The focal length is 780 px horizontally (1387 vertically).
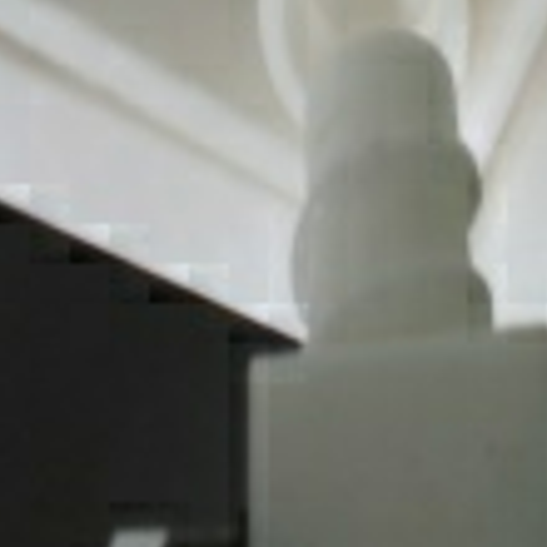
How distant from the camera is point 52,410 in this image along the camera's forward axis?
222 mm

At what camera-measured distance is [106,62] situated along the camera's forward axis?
13.0cm

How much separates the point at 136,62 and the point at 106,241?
0.025m

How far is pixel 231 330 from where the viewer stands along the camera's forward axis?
202 mm

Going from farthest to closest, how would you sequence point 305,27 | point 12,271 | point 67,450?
point 67,450 → point 12,271 → point 305,27

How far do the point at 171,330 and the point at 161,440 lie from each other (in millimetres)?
27

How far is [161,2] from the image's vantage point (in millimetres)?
134

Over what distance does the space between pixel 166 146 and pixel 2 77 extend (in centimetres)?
2.7

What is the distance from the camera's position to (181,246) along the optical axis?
0.147 m

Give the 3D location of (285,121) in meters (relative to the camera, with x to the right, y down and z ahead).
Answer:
(0.002, -0.015, 0.136)

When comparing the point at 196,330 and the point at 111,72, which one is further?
the point at 196,330

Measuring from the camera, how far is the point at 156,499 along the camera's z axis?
0.236 m

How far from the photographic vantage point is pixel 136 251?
5.85 inches

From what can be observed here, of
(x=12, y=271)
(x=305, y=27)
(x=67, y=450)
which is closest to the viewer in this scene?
(x=305, y=27)

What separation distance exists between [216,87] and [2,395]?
0.115 metres

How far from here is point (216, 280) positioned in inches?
5.95

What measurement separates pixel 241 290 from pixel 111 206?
1.01 inches

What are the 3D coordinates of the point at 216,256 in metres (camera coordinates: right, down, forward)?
(-0.011, -0.002, 0.148)

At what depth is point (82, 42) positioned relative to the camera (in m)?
0.129

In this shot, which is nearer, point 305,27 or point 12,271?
point 305,27

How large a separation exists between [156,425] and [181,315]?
2.7 centimetres

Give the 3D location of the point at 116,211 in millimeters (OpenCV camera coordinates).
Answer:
(-28, -6, 144)

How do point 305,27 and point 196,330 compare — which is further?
point 196,330
